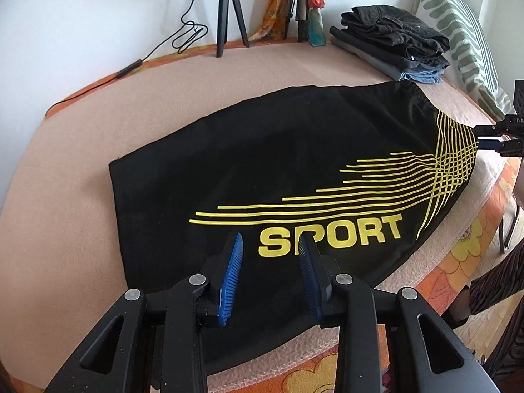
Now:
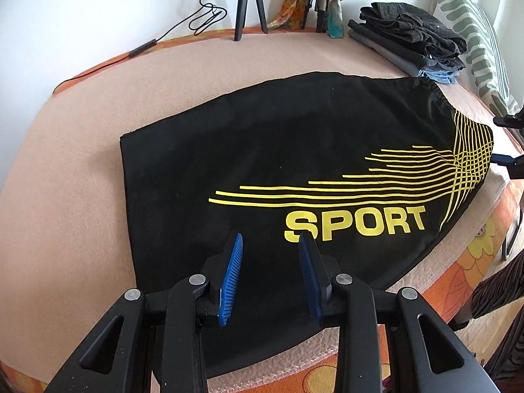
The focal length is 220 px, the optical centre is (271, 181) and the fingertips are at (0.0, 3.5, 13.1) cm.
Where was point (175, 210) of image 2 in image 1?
[160, 231]
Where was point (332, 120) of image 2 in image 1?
[309, 134]
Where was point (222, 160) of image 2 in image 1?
[201, 182]
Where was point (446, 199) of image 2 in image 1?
[425, 205]
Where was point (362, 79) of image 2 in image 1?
[340, 89]
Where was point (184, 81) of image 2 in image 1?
[167, 104]
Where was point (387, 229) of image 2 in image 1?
[360, 240]
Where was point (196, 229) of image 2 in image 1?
[179, 248]
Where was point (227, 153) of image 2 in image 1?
[206, 175]
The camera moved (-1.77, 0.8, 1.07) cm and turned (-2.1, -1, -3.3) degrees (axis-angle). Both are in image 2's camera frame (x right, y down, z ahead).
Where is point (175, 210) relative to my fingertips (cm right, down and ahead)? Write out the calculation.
In image 1: (160, 231)
Lens distortion: too large to triangulate
Depth by eye ≈ 14.5 cm
Right of the camera ≈ -6.8 cm
Down from the camera ≈ 2.1 cm
From the fingertips = (right, down, depth) − fingertips = (-6.8, 2.1, 14.5) − (0.0, 3.5, 13.1) = (-6.8, -1.4, 1.4) cm
Between the fingers? no
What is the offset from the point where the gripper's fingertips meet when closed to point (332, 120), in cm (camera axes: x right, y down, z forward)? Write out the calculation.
In image 1: (309, 134)
Lens distortion: too large to triangulate
Depth by eye ≈ 21.5 cm
Right of the camera ≈ 6.4 cm
Down from the camera ≈ -6.4 cm
From the fingertips = (right, down, depth) − fingertips = (6.4, -6.4, 21.5) − (0.0, 3.5, 13.1) = (6.4, -9.9, 8.4) cm
Between the fingers? no
